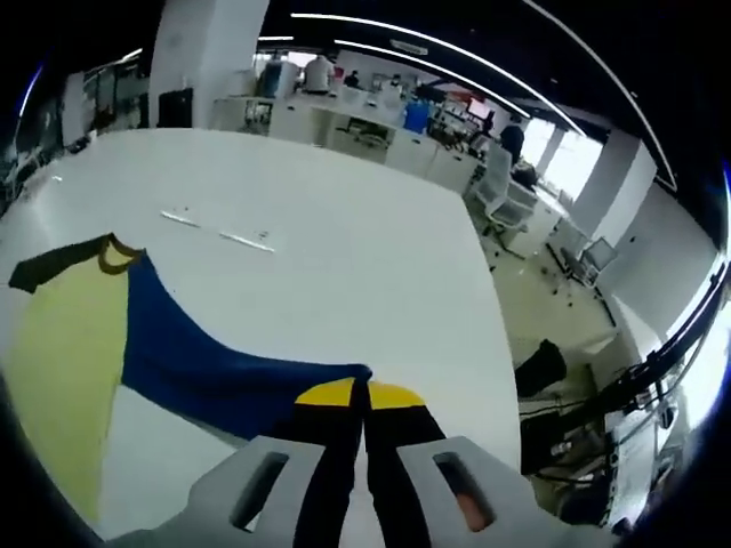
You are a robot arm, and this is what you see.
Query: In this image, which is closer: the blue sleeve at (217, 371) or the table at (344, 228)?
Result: blue sleeve
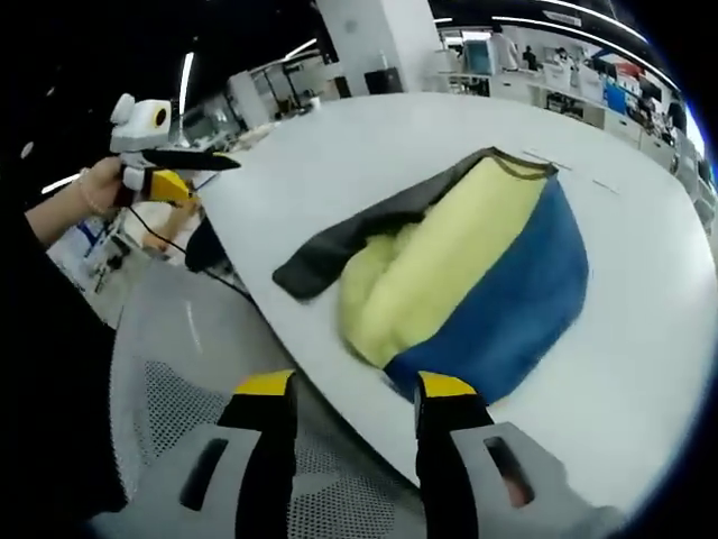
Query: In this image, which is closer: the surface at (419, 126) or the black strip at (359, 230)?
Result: black strip at (359, 230)
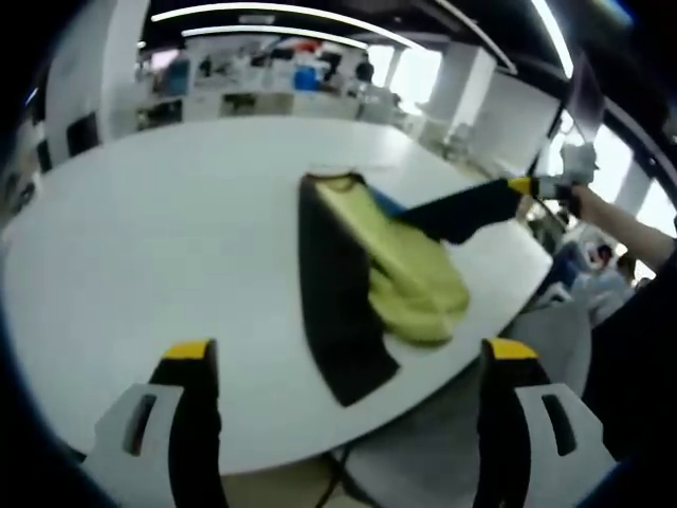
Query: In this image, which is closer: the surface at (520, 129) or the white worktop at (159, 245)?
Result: white worktop at (159, 245)
